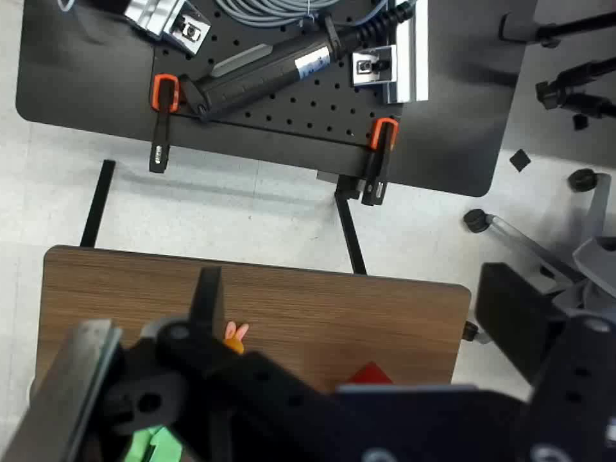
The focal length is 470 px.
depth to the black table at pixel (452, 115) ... 70.0 centimetres
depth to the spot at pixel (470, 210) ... 155.9 centimetres
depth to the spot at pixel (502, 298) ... 15.0 centimetres
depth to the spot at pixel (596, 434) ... 7.7 centimetres
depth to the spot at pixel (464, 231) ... 157.1 centimetres
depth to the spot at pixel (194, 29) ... 56.8 centimetres
